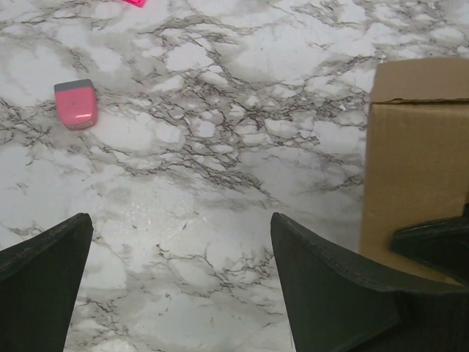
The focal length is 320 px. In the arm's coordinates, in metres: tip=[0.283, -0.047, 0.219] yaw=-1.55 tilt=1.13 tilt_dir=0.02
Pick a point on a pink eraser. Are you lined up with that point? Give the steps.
Pink eraser: pixel (75, 93)
Spot straight below the gripper: (183, 245)
Offset right in the image ≈ -0.126 m
Offset up in the image ≈ 0.168 m
Image right, in the arm's axes = (cos(yaw), sin(yaw)) = (cos(-1.55), sin(-1.55)) = (0.021, -1.000)
Image up, in the arm's axes = (-sin(yaw), cos(yaw)) = (1.000, 0.021)
Move = offset right · image right + offset up · image up = -0.126 · (0.021, -1.000) + 0.168 · (1.000, 0.021) = (0.165, 0.130) m
Goal = tip + move = (0.283, -0.047) + (0.165, 0.130) = (0.448, 0.083) m
Length of the move = √(0.165² + 0.130²) = 0.210 m
Lined up (within 0.02 m)? 0.210 ≥ 0.02, so no
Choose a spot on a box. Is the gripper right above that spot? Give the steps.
Box: pixel (433, 94)
Spot straight below the gripper: (183, 245)
Offset right in the image ≈ 0.127 m
Offset up in the image ≈ 0.061 m
Image right, in the arm's axes = (cos(yaw), sin(yaw)) = (cos(-1.55), sin(-1.55)) = (0.021, -1.000)
Image up, in the arm's axes = (-sin(yaw), cos(yaw)) = (1.000, 0.021)
Move = offset right · image right + offset up · image up = 0.127 · (0.021, -1.000) + 0.061 · (1.000, 0.021) = (0.064, -0.126) m
Goal = tip + move = (0.283, -0.047) + (0.064, -0.126) = (0.347, -0.173) m
Length of the move = √(0.064² + (-0.126)²) = 0.141 m
Lined up (within 0.02 m)? 0.141 ≥ 0.02, so no
